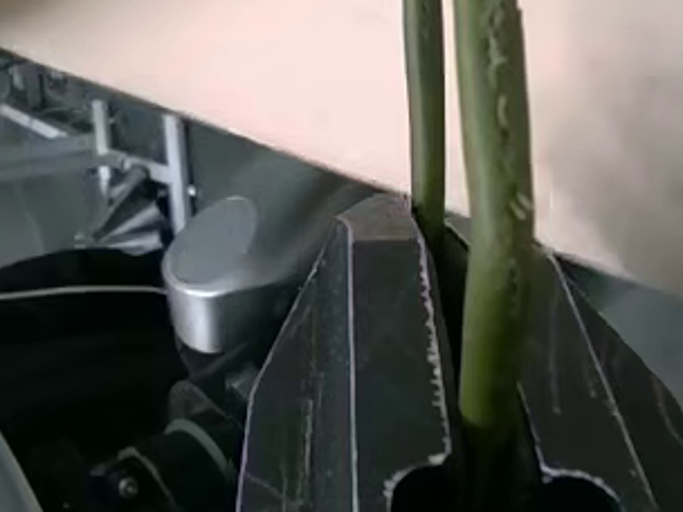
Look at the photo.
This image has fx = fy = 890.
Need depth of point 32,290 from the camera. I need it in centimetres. Approximately 87.3cm.
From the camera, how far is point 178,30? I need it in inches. About 8.0in from the camera.
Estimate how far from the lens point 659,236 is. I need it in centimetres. About 11.6cm.
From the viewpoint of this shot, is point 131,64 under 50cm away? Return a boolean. true
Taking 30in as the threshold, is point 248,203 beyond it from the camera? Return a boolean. false
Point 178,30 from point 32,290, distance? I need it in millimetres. ~724mm
